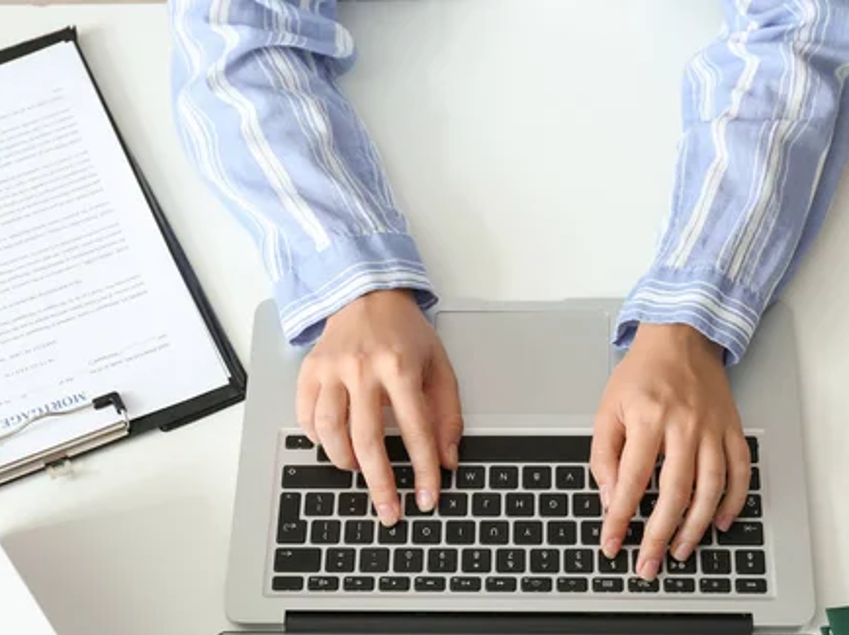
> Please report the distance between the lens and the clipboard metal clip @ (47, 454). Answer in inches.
Roughly 38.6 inches
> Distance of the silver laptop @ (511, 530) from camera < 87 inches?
Yes
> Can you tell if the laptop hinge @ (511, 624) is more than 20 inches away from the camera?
Yes
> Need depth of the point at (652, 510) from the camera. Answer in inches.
Roughly 37.8 inches
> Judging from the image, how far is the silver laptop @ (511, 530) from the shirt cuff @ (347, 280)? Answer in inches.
Roughly 7.3 inches
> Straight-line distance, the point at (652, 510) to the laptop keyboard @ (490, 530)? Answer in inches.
Roughly 3.6 inches
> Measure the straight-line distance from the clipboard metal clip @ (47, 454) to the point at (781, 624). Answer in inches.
Roughly 16.8 inches
